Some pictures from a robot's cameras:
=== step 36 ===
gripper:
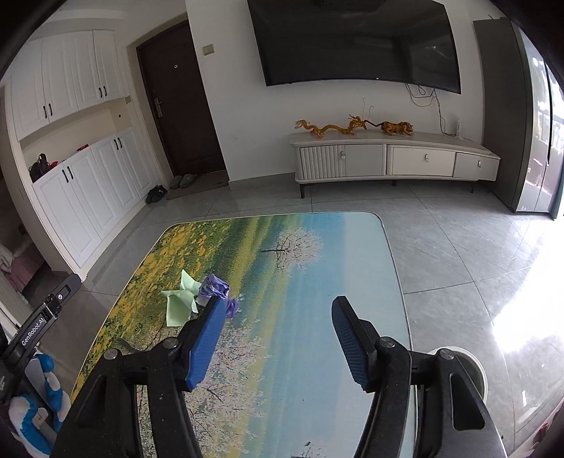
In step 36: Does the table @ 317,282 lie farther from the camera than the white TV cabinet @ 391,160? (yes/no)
no
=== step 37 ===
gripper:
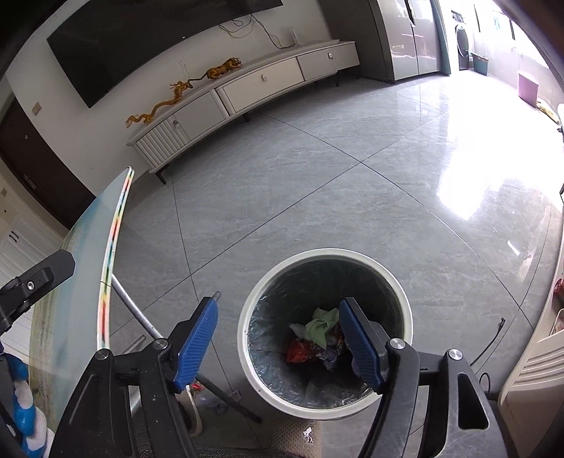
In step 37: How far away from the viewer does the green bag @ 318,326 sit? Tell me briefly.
I'd say 39.5cm.
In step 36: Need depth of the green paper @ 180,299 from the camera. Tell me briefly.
The camera is 32.2cm from the green paper @ 180,299.
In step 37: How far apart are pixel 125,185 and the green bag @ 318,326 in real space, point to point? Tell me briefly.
Approximately 44.5cm.
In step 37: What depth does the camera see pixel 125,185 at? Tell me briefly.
About 30.0cm from the camera.
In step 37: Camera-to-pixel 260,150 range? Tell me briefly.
The camera is 106.9cm from pixel 260,150.
